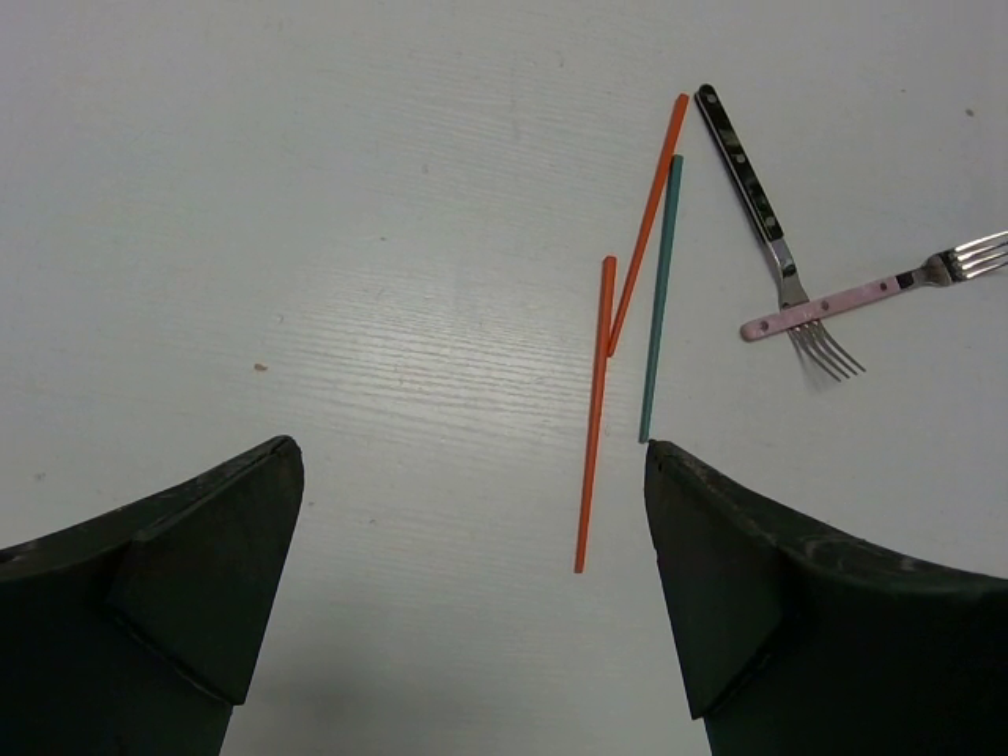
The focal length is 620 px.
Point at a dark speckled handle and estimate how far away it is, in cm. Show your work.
Location: (736, 161)
Opposite edges: (701, 86), (774, 240)
Size in pixels = √((774 − 701)² + (240 − 86)²) = 170 px
Physical size ≈ 11.4 cm
Depth = focal length × physical size ÷ size in pixels = 620 × 11.4 ÷ 170 = 41.6 cm
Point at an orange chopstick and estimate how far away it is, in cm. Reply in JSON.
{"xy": [663, 169], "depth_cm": 39.6}
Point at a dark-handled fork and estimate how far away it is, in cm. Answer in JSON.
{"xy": [810, 337], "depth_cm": 39.4}
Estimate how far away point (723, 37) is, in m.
0.42
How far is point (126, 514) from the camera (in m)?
0.10
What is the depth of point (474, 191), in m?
0.38
